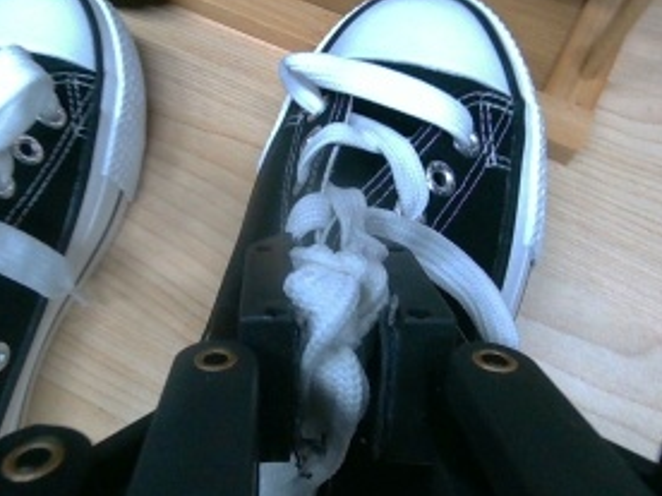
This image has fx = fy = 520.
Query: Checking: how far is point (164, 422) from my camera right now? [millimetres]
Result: It's about 59 mm away.
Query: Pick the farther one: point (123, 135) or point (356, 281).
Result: It would be point (123, 135).
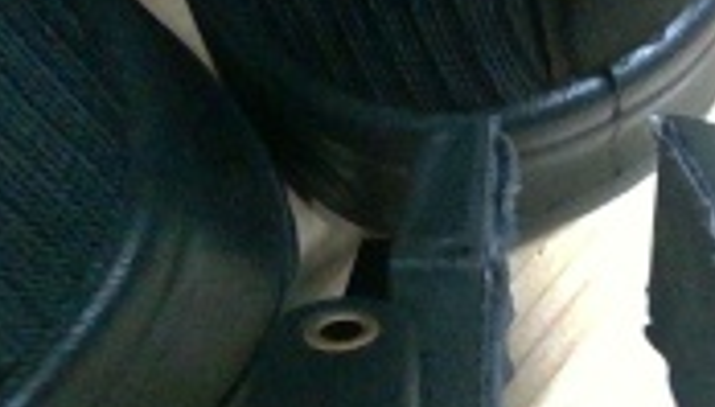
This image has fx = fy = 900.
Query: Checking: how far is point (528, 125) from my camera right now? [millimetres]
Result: It's about 117 mm away.
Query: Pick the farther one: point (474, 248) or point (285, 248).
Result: It would be point (285, 248).
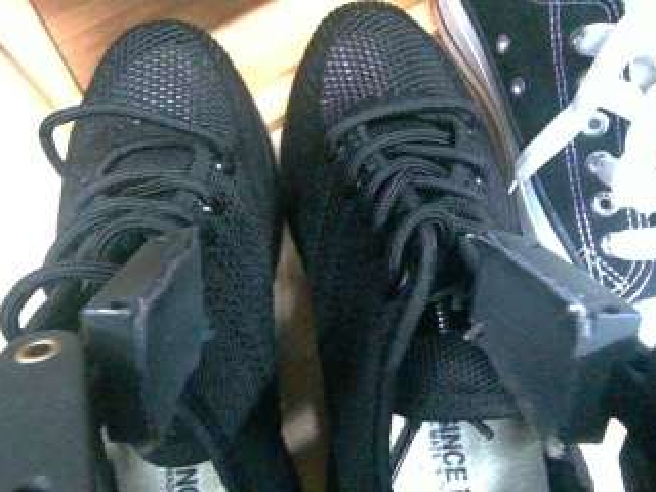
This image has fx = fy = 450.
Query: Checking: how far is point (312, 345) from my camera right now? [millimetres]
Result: It's about 207 mm away.
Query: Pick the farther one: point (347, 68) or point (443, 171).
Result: It would be point (347, 68).
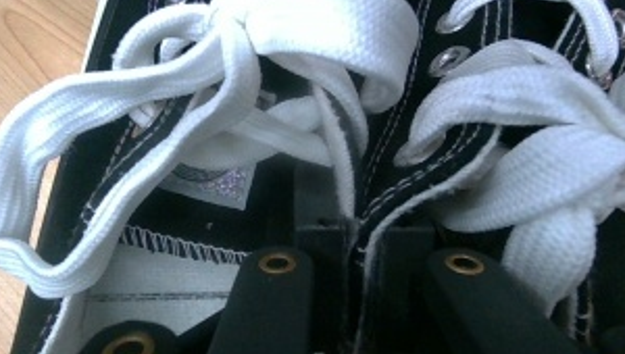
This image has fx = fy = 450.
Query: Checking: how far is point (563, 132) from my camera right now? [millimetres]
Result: It's about 81 mm away.
